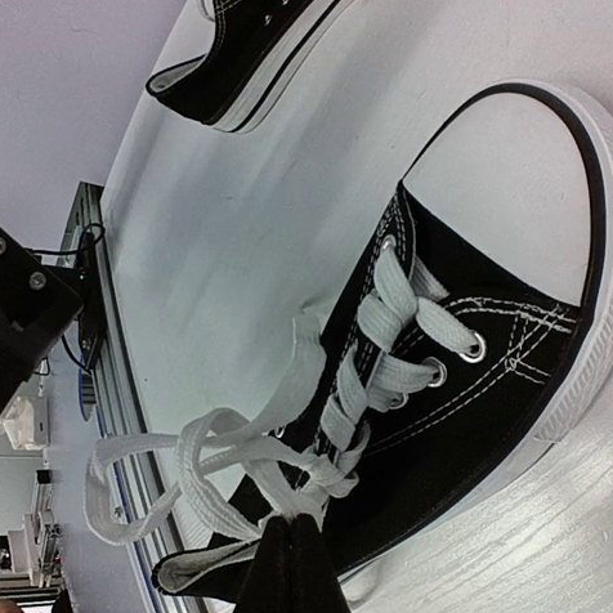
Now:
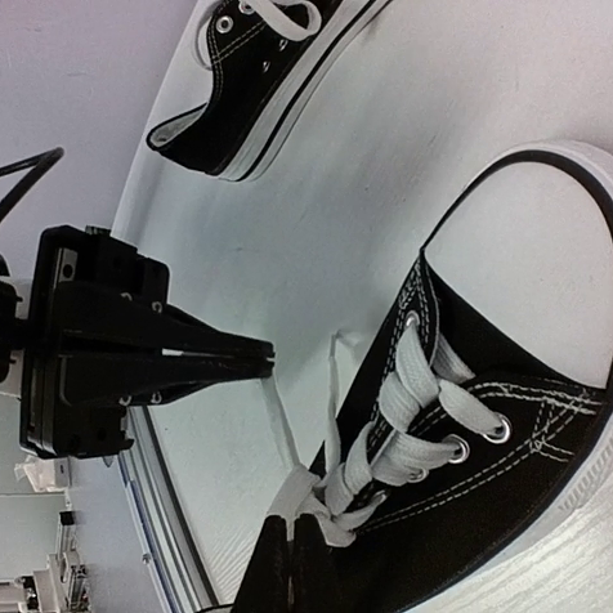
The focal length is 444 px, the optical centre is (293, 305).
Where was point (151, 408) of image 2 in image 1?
[132, 361]
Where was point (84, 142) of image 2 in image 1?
[85, 95]
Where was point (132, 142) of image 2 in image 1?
[131, 101]
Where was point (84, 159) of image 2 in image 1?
[85, 109]
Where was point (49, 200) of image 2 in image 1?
[46, 155]
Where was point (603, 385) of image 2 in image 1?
[577, 303]
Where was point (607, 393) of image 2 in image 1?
[581, 310]
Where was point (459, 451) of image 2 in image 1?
[437, 374]
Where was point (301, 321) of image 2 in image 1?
[286, 264]
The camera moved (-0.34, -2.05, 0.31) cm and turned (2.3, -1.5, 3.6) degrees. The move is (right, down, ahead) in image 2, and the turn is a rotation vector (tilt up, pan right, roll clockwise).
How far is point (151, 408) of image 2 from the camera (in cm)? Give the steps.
Match in image 1: (132, 361)
Lens distortion: too large to triangulate
Depth by eye ≈ 41.3 cm
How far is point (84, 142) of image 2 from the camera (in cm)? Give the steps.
Match in image 1: (85, 95)
Lens distortion: too large to triangulate
Depth by eye ≈ 53.2 cm
